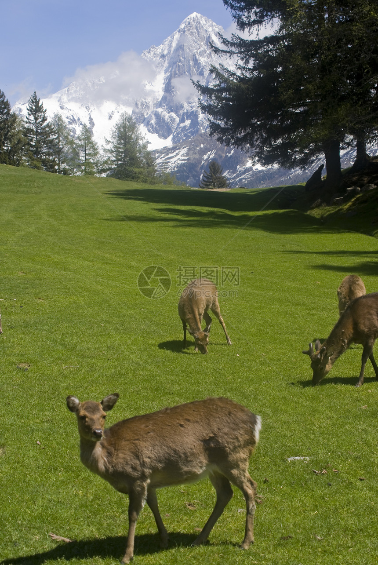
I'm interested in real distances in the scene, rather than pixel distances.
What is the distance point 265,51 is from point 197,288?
4500cm

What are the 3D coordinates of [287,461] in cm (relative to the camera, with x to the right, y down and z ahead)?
(167, 304, 776)

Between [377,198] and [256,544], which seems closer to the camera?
[256,544]

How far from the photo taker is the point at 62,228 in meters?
35.2

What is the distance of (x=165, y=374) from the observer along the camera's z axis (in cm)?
1170

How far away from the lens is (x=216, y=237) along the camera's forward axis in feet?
116

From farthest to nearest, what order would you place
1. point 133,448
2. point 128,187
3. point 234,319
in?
point 128,187 > point 234,319 > point 133,448

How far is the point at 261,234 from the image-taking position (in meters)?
37.2

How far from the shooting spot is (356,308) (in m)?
12.0

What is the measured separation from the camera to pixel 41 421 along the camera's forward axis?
8773mm

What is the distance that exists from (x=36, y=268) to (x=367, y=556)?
20781mm

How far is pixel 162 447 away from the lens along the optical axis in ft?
17.8

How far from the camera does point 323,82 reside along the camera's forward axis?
37.9 metres

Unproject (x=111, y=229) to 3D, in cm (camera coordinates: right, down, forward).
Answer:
(-617, -423, 3644)

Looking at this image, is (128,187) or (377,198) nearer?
(377,198)

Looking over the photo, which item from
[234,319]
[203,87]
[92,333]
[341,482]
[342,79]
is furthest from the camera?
[203,87]

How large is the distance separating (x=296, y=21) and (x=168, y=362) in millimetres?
36086

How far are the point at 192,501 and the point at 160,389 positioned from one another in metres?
4.07

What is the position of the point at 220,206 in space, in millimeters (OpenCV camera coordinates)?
(3677, -8775, 52875)

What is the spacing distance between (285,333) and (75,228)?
79.0ft

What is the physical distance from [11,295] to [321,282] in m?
15.0

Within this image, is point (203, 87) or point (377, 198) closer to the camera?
point (377, 198)

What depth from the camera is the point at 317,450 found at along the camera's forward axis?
8.19 metres
